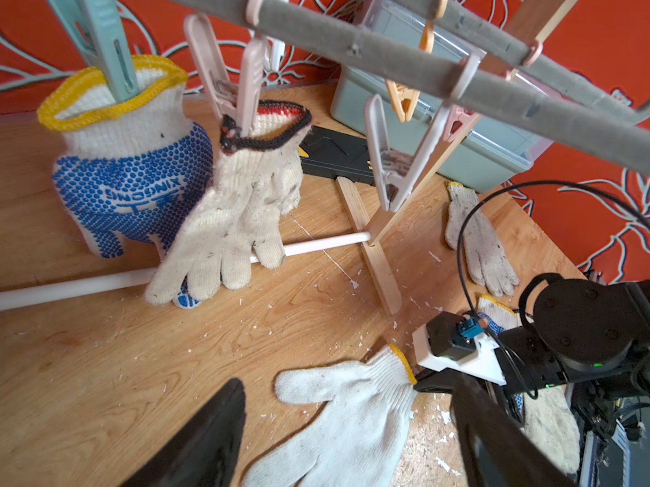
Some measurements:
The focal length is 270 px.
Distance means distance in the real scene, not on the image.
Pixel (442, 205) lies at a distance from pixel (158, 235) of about 483 mm.
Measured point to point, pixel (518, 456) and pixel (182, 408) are 281 mm apart.
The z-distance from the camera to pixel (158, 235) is 269 mm.
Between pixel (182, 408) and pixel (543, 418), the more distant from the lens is pixel (543, 418).
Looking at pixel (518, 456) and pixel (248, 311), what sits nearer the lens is pixel (518, 456).
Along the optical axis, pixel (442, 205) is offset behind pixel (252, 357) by 238 mm.
